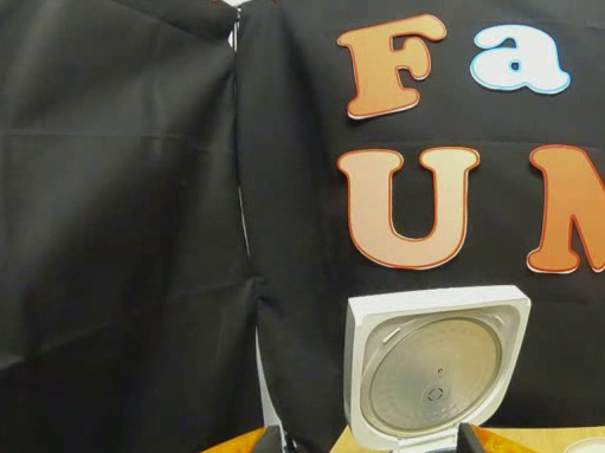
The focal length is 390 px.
Operator: In terms of distance to the camera, which is greater: the spot at pixel (531, 403) or the spot at pixel (476, 444)? Answer in a sentence.
Robot: The spot at pixel (531, 403) is further.
Operator: Tell me the distance from the camera to the spot at pixel (204, 380). Use millimeters. Answer in a sentence.
Robot: It's 798mm away.
Operator: Need depth of the spot at pixel (120, 217) from the camera. Use millimeters. Tell me briefly.
Robot: About 685mm.
Operator: Find the distance between the spot at pixel (252, 377) and the camera. Use millimeters. Tell me briefly.
Robot: Estimated at 949mm.
Operator: What's the camera's distance to the spot at pixel (568, 166) in millimeters? Answer in a sentence.
Robot: Its depth is about 669mm.
Operator: Tell me the distance from the viewpoint to the spot at pixel (512, 253). Use millimeters. Tell me briefly.
Robot: Somewhere near 730mm.
